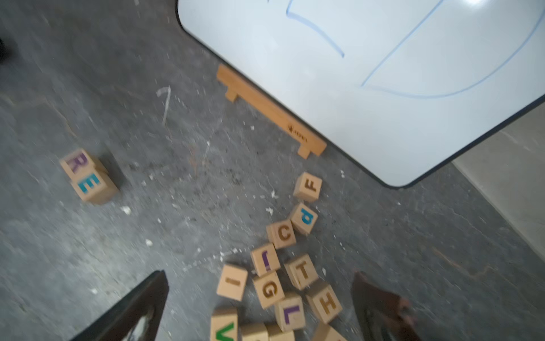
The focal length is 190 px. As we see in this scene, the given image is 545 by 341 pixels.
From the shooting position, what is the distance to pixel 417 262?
0.987 feet

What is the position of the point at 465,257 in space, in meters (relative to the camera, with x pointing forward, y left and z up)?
(0.317, -0.338, -0.133)

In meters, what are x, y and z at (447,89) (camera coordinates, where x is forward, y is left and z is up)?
(0.191, -0.186, 0.076)

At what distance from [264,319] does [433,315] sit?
0.253 metres

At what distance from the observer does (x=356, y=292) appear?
0.092 metres

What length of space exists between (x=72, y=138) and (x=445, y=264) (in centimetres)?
59.8

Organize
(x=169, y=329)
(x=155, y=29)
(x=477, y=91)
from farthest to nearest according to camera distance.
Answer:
(x=155, y=29), (x=169, y=329), (x=477, y=91)

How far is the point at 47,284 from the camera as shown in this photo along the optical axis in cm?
22.2

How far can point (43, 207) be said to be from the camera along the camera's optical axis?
24.5 centimetres

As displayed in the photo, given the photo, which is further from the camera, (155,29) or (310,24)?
(155,29)

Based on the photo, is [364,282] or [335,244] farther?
[335,244]

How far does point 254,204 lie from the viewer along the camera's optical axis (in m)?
0.287

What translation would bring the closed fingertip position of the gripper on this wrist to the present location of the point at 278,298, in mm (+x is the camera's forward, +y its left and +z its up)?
(133, -19, -91)

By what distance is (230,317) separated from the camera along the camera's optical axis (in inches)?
8.50

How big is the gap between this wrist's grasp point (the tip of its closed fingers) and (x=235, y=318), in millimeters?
164

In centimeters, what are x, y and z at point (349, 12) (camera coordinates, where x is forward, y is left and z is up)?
(20.0, -9.2, 15.5)

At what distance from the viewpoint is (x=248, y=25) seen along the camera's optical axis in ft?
0.837

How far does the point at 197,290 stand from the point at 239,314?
0.200 feet

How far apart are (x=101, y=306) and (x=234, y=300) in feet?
0.509

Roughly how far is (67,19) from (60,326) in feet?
1.448

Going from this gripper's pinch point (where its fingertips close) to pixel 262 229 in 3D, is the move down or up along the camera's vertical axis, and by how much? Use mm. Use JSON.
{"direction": "down", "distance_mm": 29}

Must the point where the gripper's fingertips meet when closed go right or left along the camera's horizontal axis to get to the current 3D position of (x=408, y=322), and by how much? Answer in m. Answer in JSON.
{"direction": "right", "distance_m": 0.050}

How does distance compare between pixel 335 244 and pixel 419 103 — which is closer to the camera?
pixel 419 103

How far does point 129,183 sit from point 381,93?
342 mm

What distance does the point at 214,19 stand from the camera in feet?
0.897

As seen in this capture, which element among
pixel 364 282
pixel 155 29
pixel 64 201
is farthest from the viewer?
pixel 155 29

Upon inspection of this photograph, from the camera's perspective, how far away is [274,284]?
233mm
